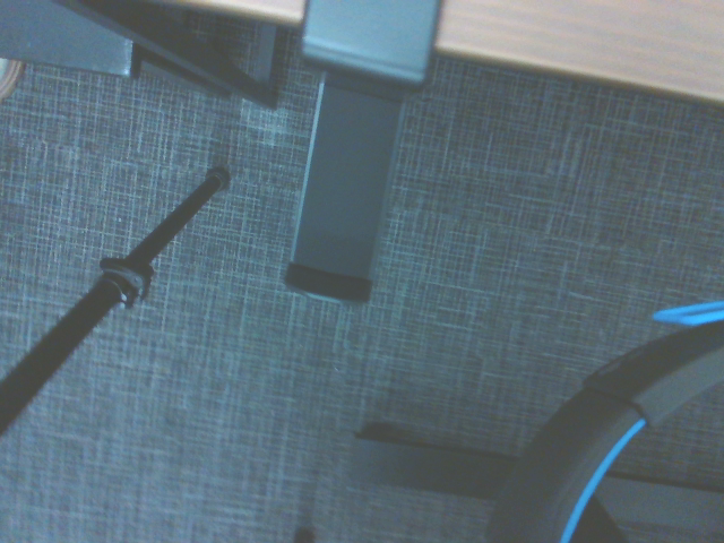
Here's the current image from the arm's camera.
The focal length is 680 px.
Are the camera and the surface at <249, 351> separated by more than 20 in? Yes.
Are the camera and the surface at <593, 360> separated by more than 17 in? Yes.
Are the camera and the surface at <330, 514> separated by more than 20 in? Yes.
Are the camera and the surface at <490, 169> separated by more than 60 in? No.
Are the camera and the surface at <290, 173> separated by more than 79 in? No.
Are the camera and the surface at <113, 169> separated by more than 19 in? Yes.
